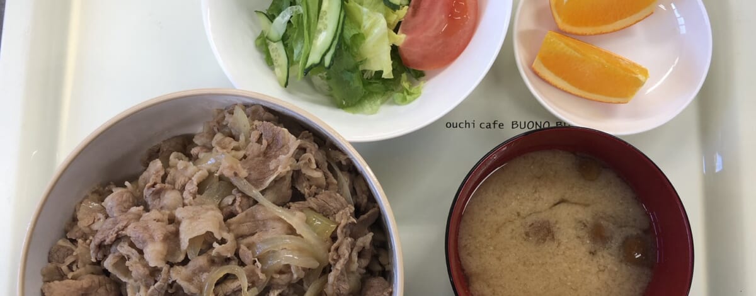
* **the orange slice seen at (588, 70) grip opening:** 2.8 centimetres.
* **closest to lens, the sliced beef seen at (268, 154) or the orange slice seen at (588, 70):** The sliced beef.
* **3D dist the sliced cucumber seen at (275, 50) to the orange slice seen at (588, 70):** 17.0 centimetres.
